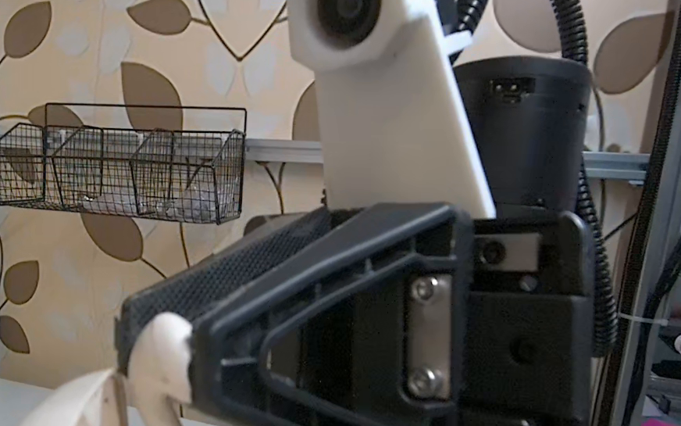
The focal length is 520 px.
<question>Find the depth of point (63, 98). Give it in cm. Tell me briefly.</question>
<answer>Relative to the camera, point (63, 98) sits at a depth of 82.2 centimeters.</answer>
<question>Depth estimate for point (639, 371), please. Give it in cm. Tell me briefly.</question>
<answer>The camera is separated from point (639, 371) by 78.3 centimeters.</answer>
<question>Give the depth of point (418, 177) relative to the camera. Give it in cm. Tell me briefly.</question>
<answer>From the lens, point (418, 177) is about 16.6 centimeters away.</answer>
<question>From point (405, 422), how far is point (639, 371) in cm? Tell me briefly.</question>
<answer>Taking depth into account, point (405, 422) and point (639, 371) are 75.6 centimeters apart.</answer>
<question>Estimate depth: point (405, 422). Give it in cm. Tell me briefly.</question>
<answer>Measured from the camera, point (405, 422) is 12.8 centimeters away.</answer>
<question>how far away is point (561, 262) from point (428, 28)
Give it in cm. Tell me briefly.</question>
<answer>The distance of point (428, 28) from point (561, 262) is about 6.5 centimeters.</answer>
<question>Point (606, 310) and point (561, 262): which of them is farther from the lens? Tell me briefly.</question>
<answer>Checking point (606, 310) against point (561, 262), the farther from the camera turns out to be point (606, 310).</answer>
